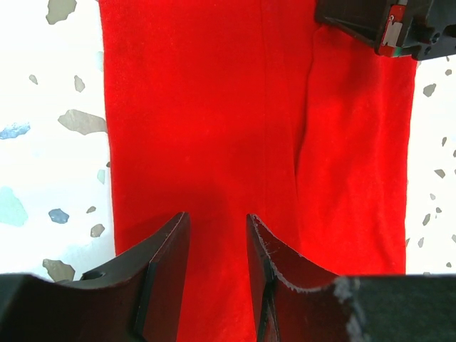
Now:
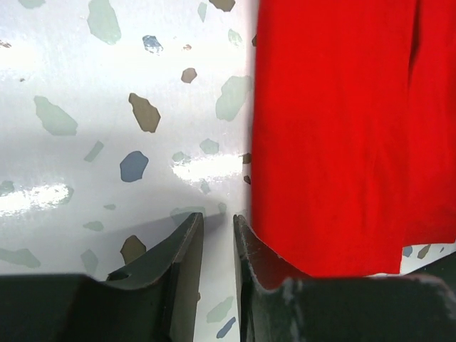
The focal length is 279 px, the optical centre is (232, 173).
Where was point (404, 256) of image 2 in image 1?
hidden
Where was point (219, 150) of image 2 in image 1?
hidden
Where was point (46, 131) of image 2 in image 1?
out of view
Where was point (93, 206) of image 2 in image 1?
out of view
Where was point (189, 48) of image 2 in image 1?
[94, 208]
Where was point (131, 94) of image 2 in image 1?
[44, 260]
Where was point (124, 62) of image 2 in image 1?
[34, 236]
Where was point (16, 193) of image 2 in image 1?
out of view
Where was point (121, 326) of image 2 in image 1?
on the gripper
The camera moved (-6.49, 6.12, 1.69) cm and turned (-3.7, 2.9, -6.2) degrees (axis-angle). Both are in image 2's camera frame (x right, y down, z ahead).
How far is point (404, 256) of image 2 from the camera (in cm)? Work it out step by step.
In image 1: hidden, so can't triangulate
Estimated depth ≈ 24.1 cm
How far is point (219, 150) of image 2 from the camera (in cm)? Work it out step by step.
In image 1: hidden, so can't triangulate
Estimated depth ≈ 14.9 cm
